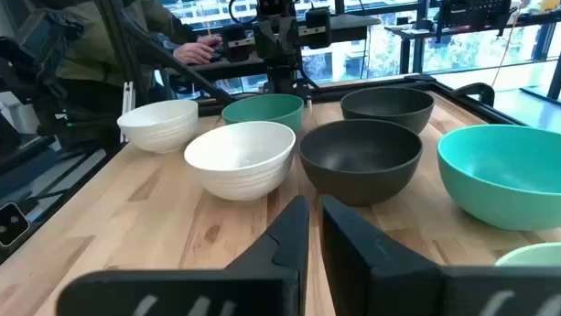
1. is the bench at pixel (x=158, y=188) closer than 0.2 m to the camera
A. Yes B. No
B. No
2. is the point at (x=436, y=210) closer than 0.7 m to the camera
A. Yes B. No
A. Yes
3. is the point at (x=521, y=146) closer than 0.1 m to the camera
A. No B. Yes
A. No
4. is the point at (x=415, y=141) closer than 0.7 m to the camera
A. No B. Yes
B. Yes
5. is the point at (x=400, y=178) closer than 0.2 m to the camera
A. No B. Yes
A. No
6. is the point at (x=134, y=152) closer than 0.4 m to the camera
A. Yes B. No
B. No
